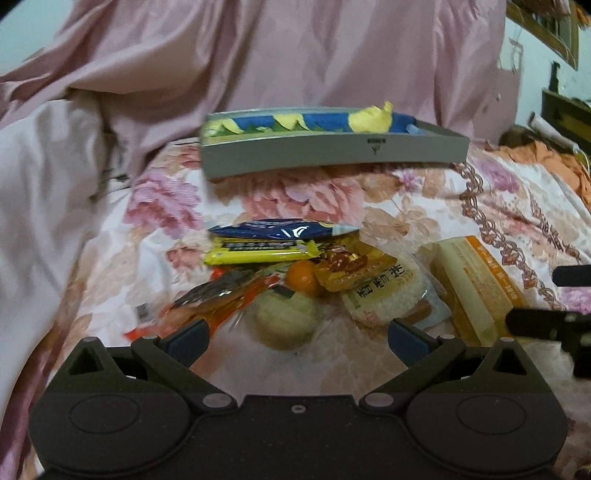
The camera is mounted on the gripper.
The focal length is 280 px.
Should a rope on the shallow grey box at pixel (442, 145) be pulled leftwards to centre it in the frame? Yes
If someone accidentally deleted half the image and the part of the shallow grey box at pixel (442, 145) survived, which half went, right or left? Left
